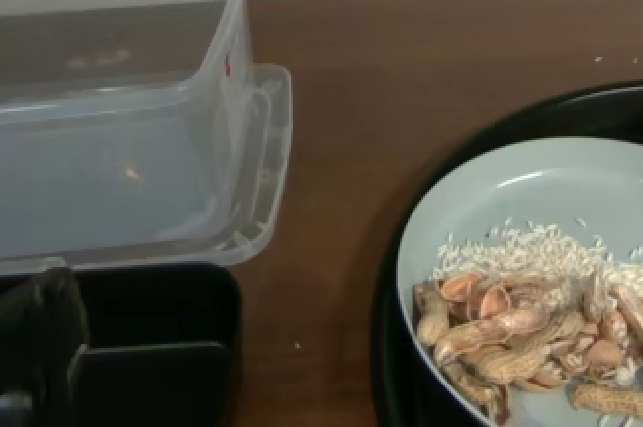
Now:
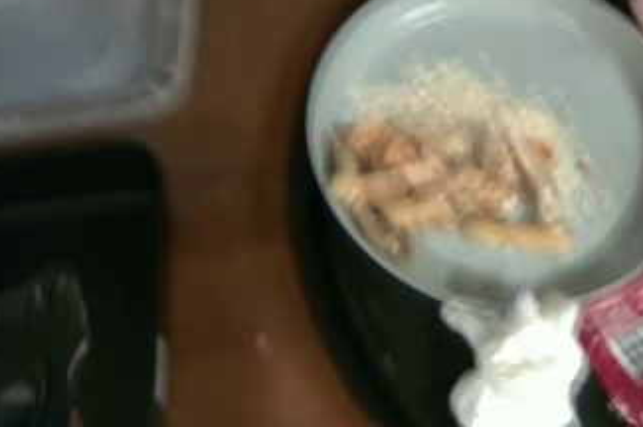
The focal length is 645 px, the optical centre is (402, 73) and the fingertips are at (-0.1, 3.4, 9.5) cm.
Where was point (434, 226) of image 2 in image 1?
[536, 390]
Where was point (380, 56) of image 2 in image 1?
[472, 216]
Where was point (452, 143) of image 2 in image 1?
[553, 298]
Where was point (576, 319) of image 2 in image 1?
out of view
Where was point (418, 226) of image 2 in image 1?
[518, 387]
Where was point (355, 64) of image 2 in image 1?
[445, 222]
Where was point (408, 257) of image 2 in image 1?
[508, 421]
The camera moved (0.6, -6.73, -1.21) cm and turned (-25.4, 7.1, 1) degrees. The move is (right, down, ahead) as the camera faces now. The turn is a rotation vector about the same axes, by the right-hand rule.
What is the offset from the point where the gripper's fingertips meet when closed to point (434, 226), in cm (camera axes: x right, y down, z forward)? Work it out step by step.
Same point in image 1: (536, 390)
Lens distortion: small
Without the rotation = (536, 390) rotated by (25.4, -7.1, -1) degrees = (446, 78)
Parallax in y = 78 - 226 = -148 px
Pixels from centre = 78 - 73 = 5 px
Depth = (focal length * move down - pixels from centre * move ahead) / parallax = (645 * (-6.73) - 5 * (-1.21)) / (-148) = (-4340.85 - (-6.05)) / (-148) = -4334.8 / (-148) = 29.3 cm
Right of the camera = (x - centre x) * depth / focal length = (434 - 402) * 29.3 / 645 = 1.5 cm
Down from the camera = (y - centre y) * depth / focal length = (226 - 73) * 29.3 / 645 = 7.0 cm
Offset = (right, down, depth) - fingertips = (1.5, 7.0, 29.3) - (-0.1, 3.4, 9.5) = (1.6, 3.6, 19.8) cm
Is that point where the fingertips would close? no
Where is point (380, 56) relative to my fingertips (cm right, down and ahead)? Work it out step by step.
Same point in image 1: (472, 216)
Lens distortion: small
Without the rotation = (472, 216) rotated by (25.4, -7.1, -1) degrees = (390, -76)
Parallax in y = -76 - 56 = -132 px
Pixels from centre = -76 - 73 = -149 px
Depth = (focal length * move down - pixels from centre * move ahead) / parallax = (645 * (-6.73) - (-149) * (-1.21)) / (-132) = (-4340.85 - 180.29) / (-132) = -4521.14 / (-132) = 34.3 cm
Right of the camera = (x - centre x) * depth / focal length = (380 - 402) * 34.3 / 645 = -1.2 cm
Down from the camera = (y - centre y) * depth / focal length = (56 - 73) * 34.3 / 645 = -0.9 cm
Offset = (right, down, depth) - fingertips = (-1.2, -0.9, 34.3) - (-0.1, 3.4, 9.5) = (-1.1, -4.3, 24.8) cm
Is that point where the fingertips would close? no
